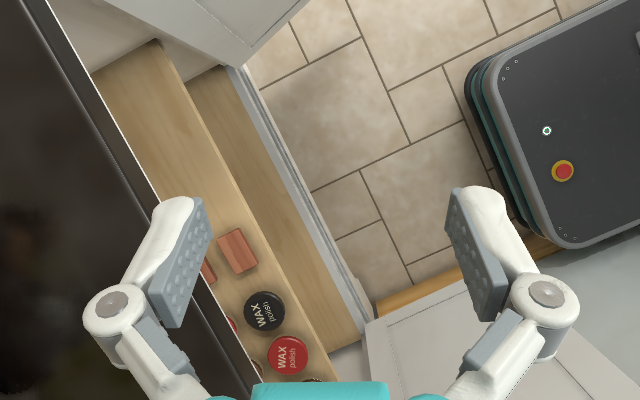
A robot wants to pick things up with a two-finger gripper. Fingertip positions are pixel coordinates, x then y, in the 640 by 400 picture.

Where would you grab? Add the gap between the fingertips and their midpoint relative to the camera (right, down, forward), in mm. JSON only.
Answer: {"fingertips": [[559, 183], [567, 158]], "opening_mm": 58, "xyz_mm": [540, -64, 900]}

